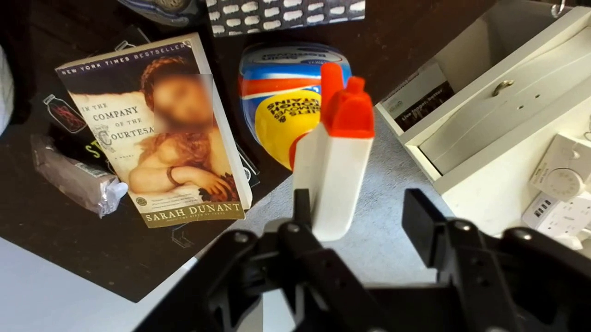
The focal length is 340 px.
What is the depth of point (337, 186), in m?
0.153
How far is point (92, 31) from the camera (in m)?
0.346
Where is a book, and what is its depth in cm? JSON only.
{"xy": [142, 90], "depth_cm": 32.6}
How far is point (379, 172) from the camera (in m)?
1.547
